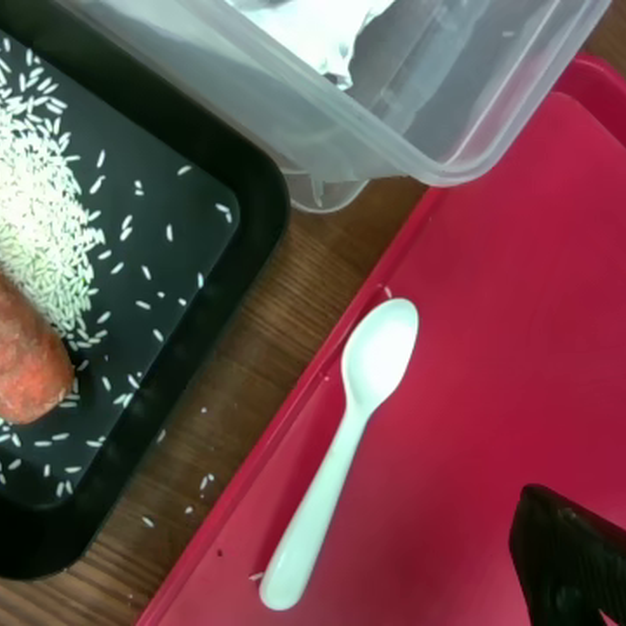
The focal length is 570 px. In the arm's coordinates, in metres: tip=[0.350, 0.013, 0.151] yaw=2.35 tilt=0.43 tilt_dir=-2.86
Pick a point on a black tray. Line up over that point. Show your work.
Black tray: at (30, 527)
Where the gripper would land: (163, 366)
Offset right in the picture ≈ -0.055 m
Offset up in the picture ≈ -0.068 m
Picture right, in the arm's axes = (cos(yaw), sin(yaw)) = (cos(2.35), sin(2.35)) = (-0.703, 0.711)
Picture up, in the arm's axes = (-sin(yaw), cos(yaw)) = (-0.711, -0.703)
Move = offset right × picture right + offset up × picture up = -0.055 × (-0.703, 0.711) + (-0.068) × (-0.711, -0.703) = (0.087, 0.009) m
Target = tip + move = (0.350, 0.013) + (0.087, 0.009) = (0.437, 0.022) m
Distance to move = √(0.087² + 0.009²) = 0.087 m
Lined up to begin with (within 0.02 m)? 0.087 ≥ 0.02, so no
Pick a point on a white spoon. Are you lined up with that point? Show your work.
White spoon: at (383, 339)
Where the gripper would land: (163, 366)
Offset right in the picture ≈ 0.101 m
Offset up in the picture ≈ 0.010 m
Picture right, in the arm's axes = (cos(yaw), sin(yaw)) = (cos(2.35), sin(2.35)) = (-0.703, 0.711)
Picture up, in the arm's axes = (-sin(yaw), cos(yaw)) = (-0.711, -0.703)
Move = offset right × picture right + offset up × picture up = 0.101 × (-0.703, 0.711) + 0.010 × (-0.711, -0.703) = (-0.078, 0.065) m
Target = tip + move = (0.350, 0.013) + (-0.078, 0.065) = (0.272, 0.078) m
Distance to move = √((-0.078)² + 0.065²) = 0.102 m
Lined up (within 0.02 m)? 0.102 ≥ 0.02, so no
